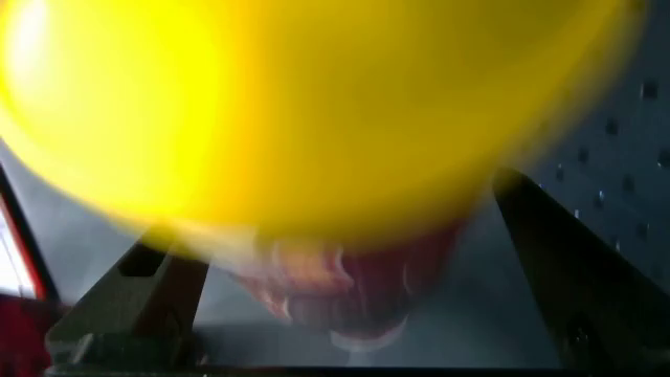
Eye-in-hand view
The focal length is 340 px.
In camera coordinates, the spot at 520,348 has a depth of 7.8 inches.
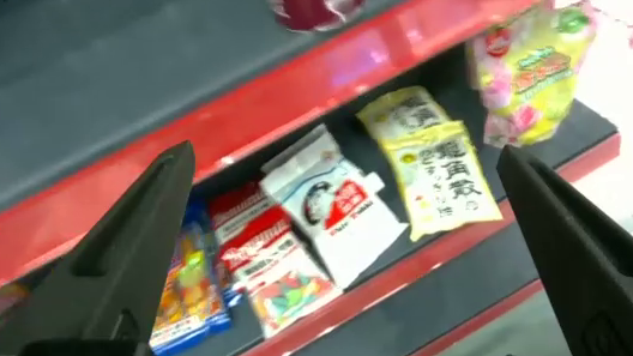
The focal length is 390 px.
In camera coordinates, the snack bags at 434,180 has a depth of 24.0 inches.
